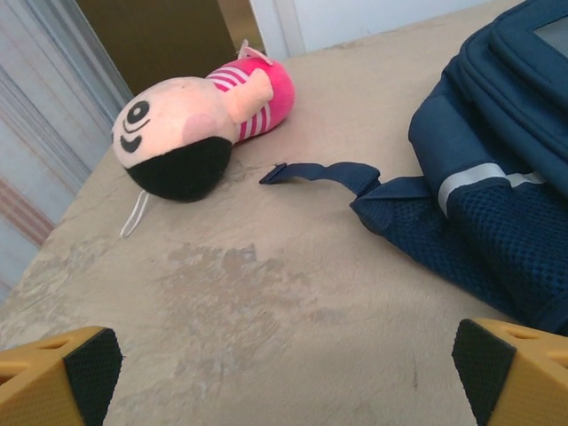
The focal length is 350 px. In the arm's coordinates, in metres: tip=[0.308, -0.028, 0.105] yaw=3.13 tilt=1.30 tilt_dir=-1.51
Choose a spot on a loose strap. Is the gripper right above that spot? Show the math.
Loose strap: pixel (319, 173)
Spot straight below the gripper: below the picture
Offset right in the picture ≈ 0.010 m
Offset up in the picture ≈ 0.155 m
Picture right, in the arm's axes = (cos(yaw), sin(yaw)) = (cos(3.13), sin(3.13)) = (-1.000, 0.012)
Picture up, in the arm's axes = (-sin(yaw), cos(yaw)) = (-0.012, -1.000)
Move = offset right × picture right + offset up × picture up = 0.010 × (-1.000, 0.012) + 0.155 × (-0.012, -1.000) = (-0.012, -0.155) m
Target = tip + move = (0.308, -0.028) + (-0.012, -0.155) = (0.296, -0.183) m
Distance to move = √((-0.012)² + (-0.155)²) = 0.155 m
Lined up (within 0.02 m)? 0.155 ≥ 0.02, so no
